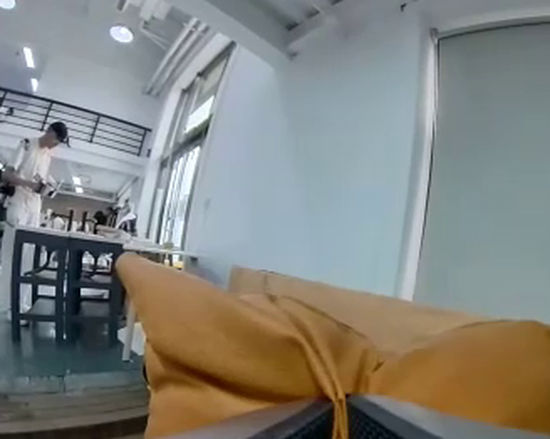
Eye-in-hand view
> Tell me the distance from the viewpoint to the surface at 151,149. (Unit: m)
The camera is 5.898 metres from the surface at 151,149.
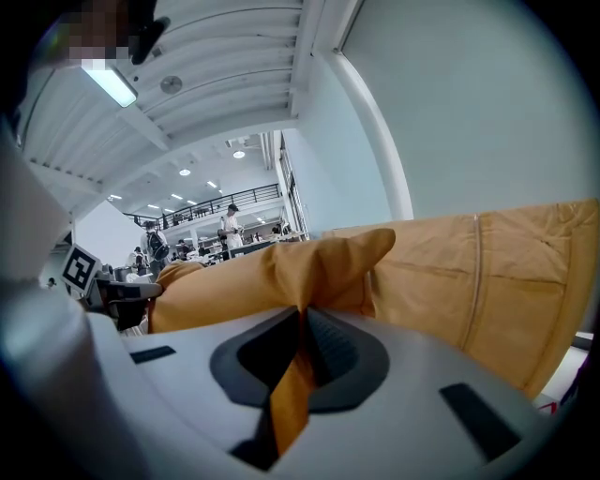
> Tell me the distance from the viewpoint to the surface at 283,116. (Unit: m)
The camera is 1.674 metres from the surface at 283,116.
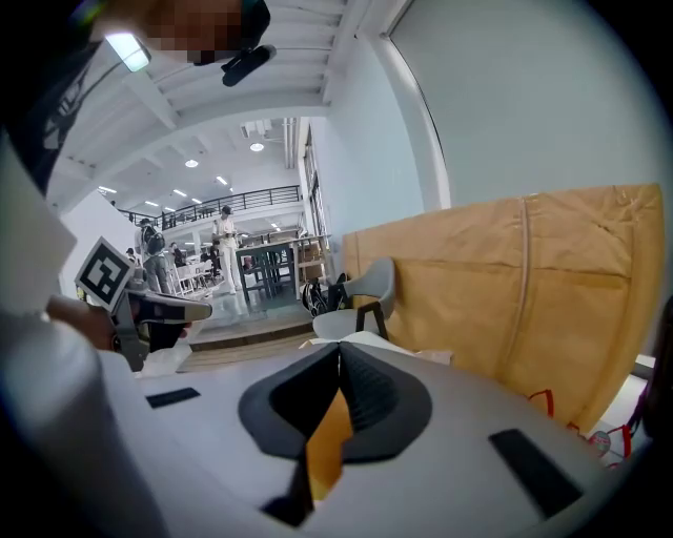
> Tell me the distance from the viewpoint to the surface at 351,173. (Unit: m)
The camera is 1.404 metres from the surface at 351,173.
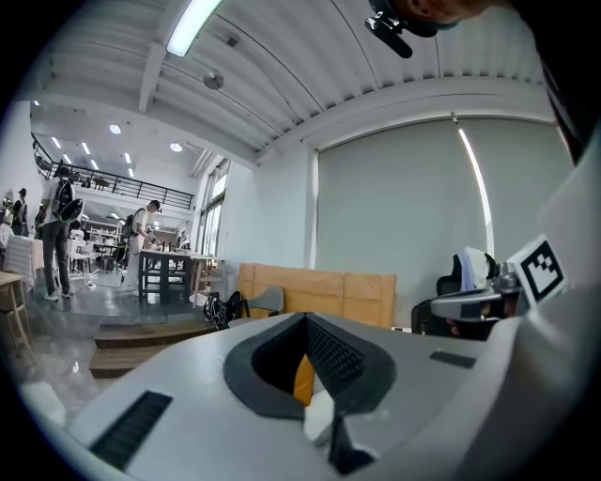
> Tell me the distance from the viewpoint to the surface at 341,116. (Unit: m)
The camera is 1.293 metres from the surface at 341,116.
